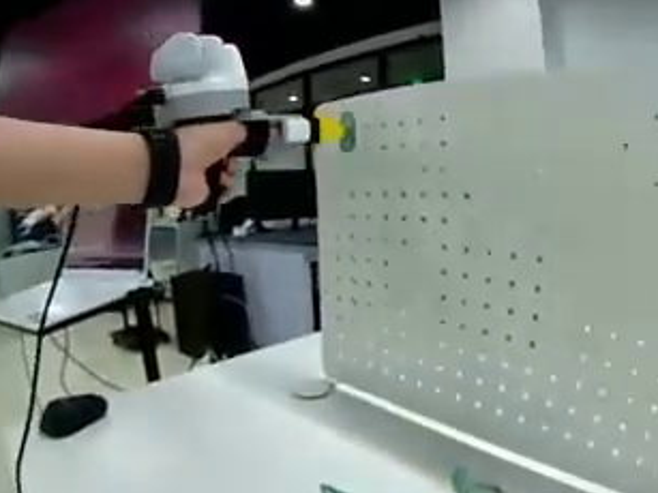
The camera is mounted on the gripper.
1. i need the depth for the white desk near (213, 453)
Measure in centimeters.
Approx. 43.0 centimetres
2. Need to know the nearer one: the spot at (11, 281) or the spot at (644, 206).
The spot at (644, 206)
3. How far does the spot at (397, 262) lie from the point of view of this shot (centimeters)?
Approx. 49.1 centimetres
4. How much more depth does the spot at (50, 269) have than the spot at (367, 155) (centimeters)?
Approx. 298.7 centimetres
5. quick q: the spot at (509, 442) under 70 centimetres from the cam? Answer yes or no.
Yes
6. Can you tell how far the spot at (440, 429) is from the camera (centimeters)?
Approx. 46.5 centimetres
